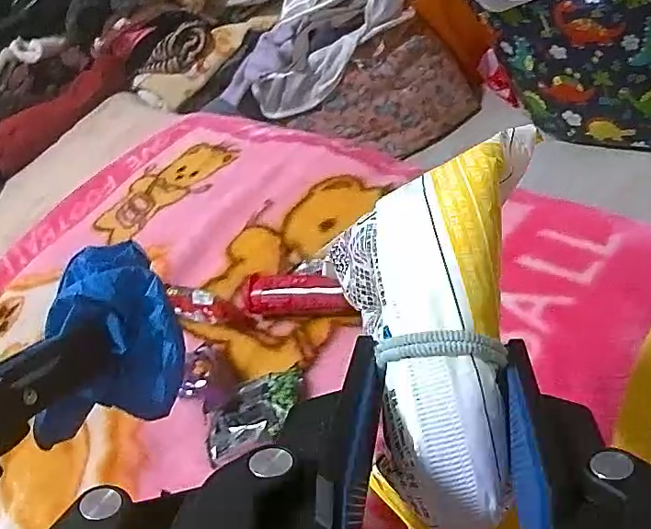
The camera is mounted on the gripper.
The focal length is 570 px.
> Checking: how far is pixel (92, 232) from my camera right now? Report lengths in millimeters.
735mm.
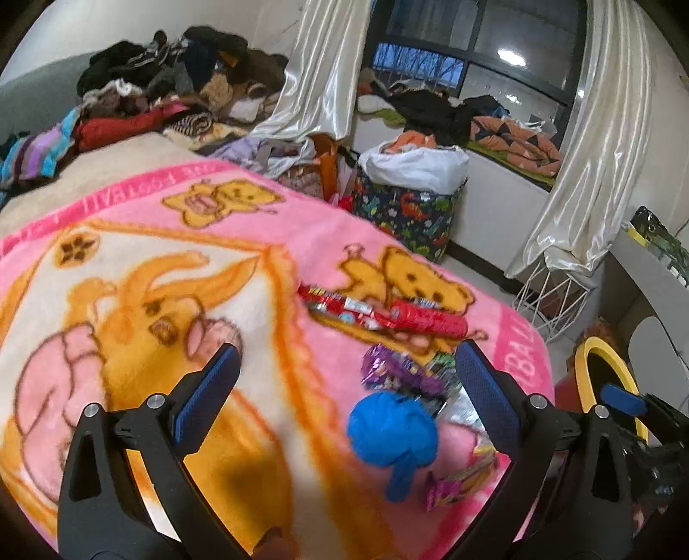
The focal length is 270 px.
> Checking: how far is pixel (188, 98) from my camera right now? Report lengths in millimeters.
993mm.
